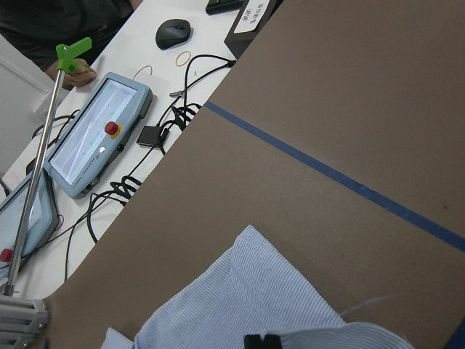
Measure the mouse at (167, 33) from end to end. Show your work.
Physical span ~ 9.8 cm
Opposite edges: (155, 39), (190, 25)
Span in the image = sqrt((190 - 155)**2 + (39 - 25)**2) = 38 px
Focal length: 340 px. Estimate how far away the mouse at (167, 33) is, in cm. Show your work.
Depth = focal length * physical span / span in the image = 340 * 9.8 / 38 = 87.7 cm
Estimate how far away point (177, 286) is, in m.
0.388
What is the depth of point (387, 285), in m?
0.280
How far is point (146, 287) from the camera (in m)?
0.411
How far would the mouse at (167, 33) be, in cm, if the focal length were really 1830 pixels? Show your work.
Depth = focal length * physical span / span in the image = 1830 * 9.8 / 38 = 471.9 cm
